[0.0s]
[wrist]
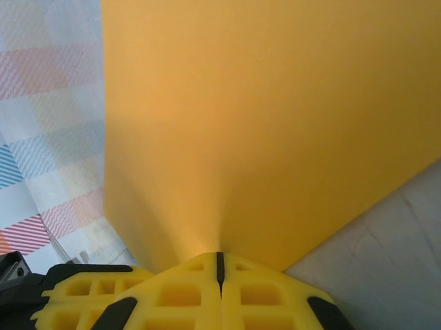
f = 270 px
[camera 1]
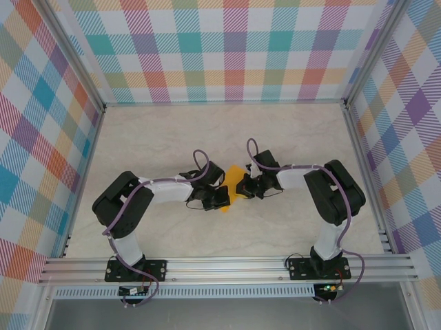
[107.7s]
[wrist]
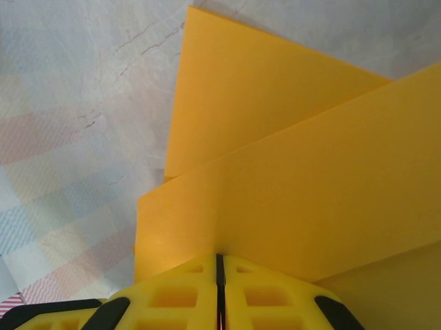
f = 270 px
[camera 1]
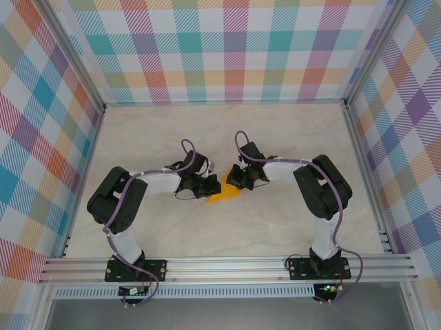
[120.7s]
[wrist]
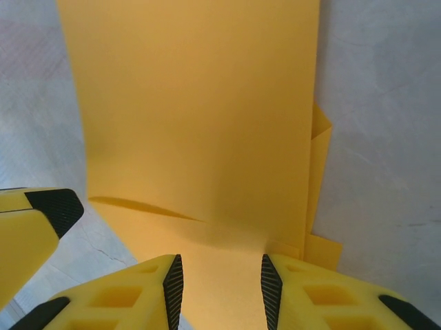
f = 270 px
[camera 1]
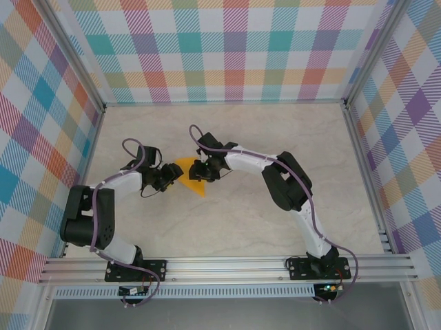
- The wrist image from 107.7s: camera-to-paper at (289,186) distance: 0.063 metres
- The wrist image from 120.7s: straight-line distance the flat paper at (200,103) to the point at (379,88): 0.053 metres
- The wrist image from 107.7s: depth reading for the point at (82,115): 0.116 metres
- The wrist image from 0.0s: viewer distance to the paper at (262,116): 0.059 metres
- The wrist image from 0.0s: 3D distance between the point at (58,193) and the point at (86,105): 0.216 metres
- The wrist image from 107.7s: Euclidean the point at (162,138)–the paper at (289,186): 0.045 metres
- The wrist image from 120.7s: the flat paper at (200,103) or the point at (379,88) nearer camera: the point at (379,88)
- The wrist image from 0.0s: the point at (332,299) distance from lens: 0.066 metres
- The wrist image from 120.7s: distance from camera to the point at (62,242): 0.213 metres
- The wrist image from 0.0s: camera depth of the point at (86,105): 0.135 metres
